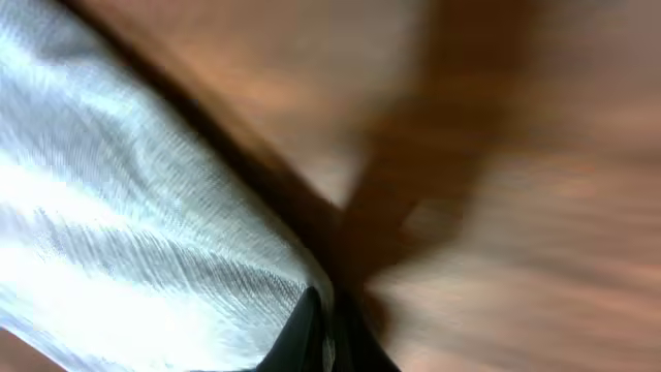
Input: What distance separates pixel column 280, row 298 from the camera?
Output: 100 millimetres.
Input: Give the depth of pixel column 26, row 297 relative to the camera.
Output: 165 millimetres.
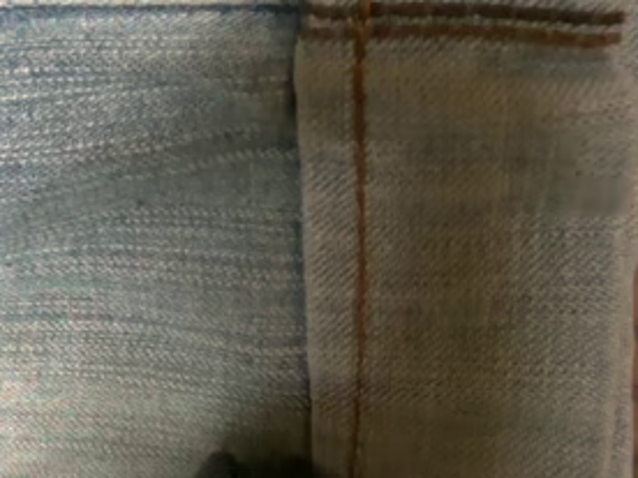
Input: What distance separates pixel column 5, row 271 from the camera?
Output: 100 millimetres.
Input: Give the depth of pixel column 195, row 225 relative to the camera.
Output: 97 millimetres.
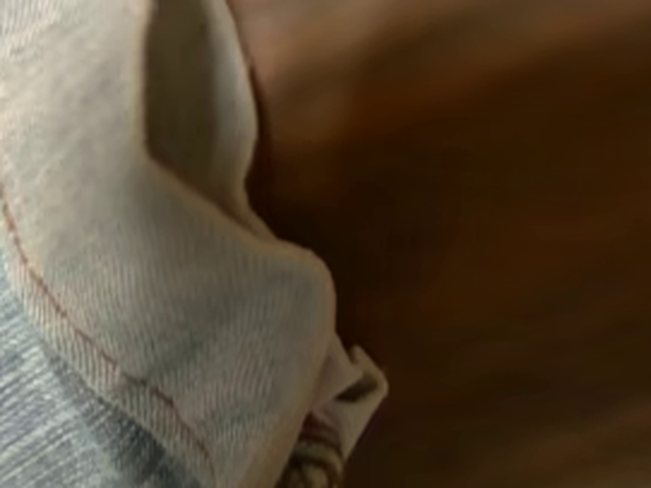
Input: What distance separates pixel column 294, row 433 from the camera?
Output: 89 millimetres.
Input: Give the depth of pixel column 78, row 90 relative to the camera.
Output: 86 millimetres.
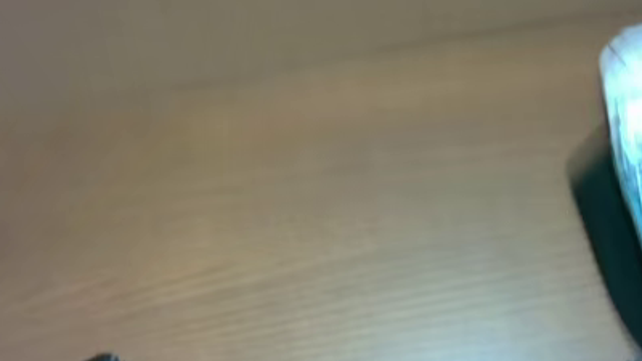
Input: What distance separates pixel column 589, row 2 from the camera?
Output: 545 millimetres.
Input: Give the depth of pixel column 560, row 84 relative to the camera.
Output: 524 millimetres.
